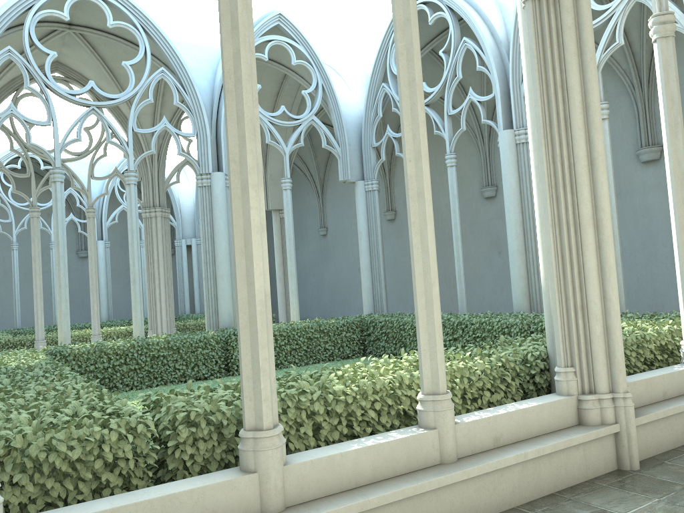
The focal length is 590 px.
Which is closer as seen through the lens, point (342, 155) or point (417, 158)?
point (417, 158)

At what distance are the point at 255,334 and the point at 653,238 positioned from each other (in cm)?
1173

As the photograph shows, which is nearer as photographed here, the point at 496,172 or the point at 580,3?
the point at 580,3

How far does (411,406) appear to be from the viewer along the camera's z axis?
453cm

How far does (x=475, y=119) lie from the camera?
643 inches

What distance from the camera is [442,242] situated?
18219mm

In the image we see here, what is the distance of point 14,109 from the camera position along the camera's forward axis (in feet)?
33.9

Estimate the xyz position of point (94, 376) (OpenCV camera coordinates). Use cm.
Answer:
(-408, 198, 977)

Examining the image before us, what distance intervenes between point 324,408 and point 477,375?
1.37m

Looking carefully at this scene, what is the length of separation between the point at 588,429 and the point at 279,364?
308 inches

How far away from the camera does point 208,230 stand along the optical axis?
11971 mm

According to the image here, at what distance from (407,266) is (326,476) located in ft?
54.0

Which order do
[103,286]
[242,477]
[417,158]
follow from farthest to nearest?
[103,286] > [417,158] > [242,477]

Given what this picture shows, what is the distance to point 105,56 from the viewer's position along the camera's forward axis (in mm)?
14174

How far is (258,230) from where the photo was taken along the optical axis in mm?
3344

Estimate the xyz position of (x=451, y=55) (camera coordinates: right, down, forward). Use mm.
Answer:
(2135, -3925, 11582)

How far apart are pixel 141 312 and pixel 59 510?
8731 millimetres

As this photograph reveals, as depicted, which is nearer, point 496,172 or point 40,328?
point 40,328

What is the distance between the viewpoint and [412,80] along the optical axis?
4070 mm

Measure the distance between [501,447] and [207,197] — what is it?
911 cm

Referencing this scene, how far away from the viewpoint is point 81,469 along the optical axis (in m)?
3.15

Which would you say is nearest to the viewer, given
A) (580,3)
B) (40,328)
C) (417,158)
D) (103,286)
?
(417,158)

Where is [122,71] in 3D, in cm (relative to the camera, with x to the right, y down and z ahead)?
(-542, -458, 1462)
